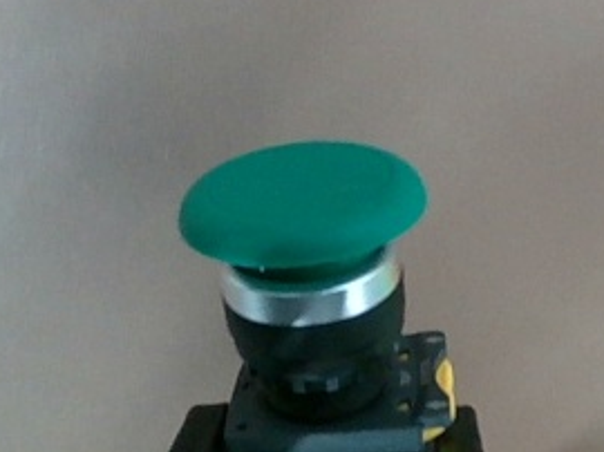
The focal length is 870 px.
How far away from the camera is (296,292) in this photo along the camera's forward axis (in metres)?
0.127

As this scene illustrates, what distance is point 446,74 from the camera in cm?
30.1

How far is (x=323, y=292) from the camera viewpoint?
4.98 inches

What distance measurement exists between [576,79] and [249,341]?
0.209 metres

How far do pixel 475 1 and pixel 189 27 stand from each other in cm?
9.8

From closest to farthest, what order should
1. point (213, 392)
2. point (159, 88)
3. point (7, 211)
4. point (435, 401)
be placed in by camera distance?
point (435, 401) < point (159, 88) < point (7, 211) < point (213, 392)

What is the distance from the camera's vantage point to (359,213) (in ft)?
0.422

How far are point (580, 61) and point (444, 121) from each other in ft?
0.176

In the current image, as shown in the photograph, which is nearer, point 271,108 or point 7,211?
point 271,108

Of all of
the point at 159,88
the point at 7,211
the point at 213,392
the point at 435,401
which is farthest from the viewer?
the point at 213,392

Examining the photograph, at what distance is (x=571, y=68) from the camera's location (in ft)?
0.984

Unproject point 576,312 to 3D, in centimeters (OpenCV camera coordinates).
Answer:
(11.5, 3.6, 35.9)

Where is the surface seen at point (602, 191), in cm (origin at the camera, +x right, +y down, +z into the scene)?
(11.7, -1.3, 32.8)

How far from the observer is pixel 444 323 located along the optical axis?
36.0 cm

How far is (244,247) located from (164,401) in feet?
0.877

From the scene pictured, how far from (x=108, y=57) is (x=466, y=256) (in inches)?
6.11

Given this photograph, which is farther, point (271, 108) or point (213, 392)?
point (213, 392)

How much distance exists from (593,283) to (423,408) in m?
0.235

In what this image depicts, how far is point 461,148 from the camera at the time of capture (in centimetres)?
31.7

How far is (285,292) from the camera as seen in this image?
0.418ft

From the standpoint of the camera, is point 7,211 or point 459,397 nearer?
point 7,211

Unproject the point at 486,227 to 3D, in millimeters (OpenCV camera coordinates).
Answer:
(72, 0, 336)

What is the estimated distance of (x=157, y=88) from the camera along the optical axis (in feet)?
0.995
